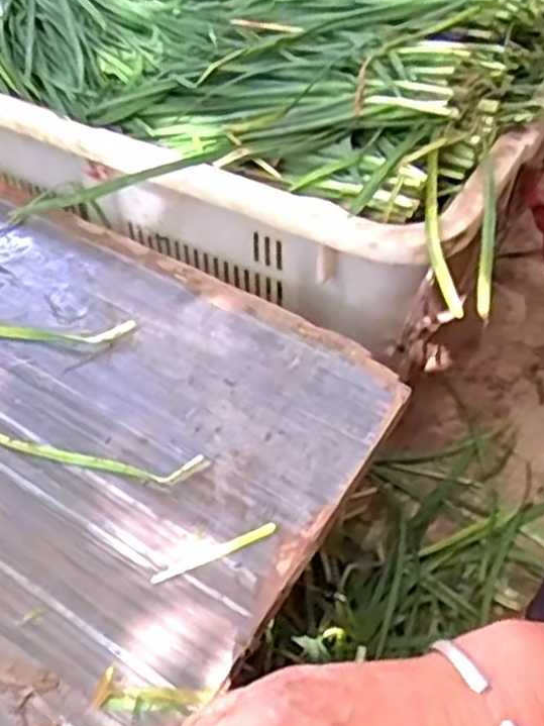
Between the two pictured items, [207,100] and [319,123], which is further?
[207,100]

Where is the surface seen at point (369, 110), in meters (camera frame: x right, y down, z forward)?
(0.076, -0.197, 0.607)

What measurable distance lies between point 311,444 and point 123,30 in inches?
18.18

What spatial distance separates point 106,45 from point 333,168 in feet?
0.974

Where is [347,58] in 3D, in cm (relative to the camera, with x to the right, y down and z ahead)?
(6.2, -24.8, 63.0)

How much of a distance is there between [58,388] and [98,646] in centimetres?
20.0

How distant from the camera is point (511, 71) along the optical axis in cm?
66.3

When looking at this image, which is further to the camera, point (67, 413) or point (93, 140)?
point (93, 140)

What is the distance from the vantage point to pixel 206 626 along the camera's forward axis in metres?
0.482

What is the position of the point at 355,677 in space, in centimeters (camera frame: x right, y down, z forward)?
(2.7, 10.3, 27.0)

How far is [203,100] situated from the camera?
692mm

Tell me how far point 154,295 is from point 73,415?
0.424ft

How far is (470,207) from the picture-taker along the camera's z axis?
600 mm

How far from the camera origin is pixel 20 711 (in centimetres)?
45.2

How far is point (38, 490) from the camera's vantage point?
21.29 inches

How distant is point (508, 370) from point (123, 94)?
21.53 inches

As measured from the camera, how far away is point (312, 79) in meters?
0.641

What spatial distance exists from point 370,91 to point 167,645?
1.391 feet

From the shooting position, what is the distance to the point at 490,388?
0.941 m

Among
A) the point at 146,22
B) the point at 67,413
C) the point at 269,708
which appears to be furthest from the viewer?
the point at 146,22

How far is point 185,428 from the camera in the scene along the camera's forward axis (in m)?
0.573

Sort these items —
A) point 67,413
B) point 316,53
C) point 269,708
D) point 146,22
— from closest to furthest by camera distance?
point 269,708 → point 67,413 → point 316,53 → point 146,22
